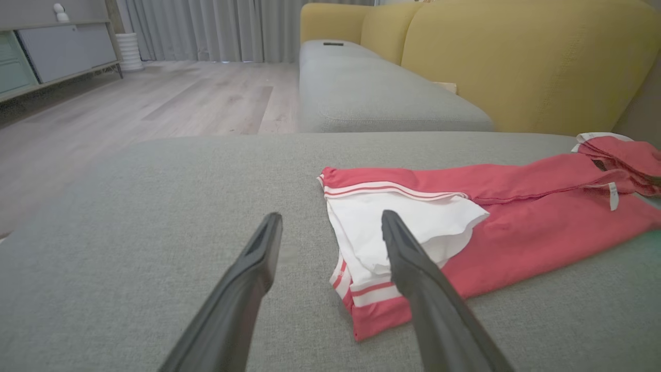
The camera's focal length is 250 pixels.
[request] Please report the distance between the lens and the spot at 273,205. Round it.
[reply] The camera is 0.28 m from the spot at 273,205.
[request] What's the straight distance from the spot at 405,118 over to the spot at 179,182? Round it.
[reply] approx 0.58 m
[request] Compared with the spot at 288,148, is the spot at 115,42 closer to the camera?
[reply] no
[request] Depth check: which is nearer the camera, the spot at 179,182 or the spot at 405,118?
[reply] That's the spot at 179,182.
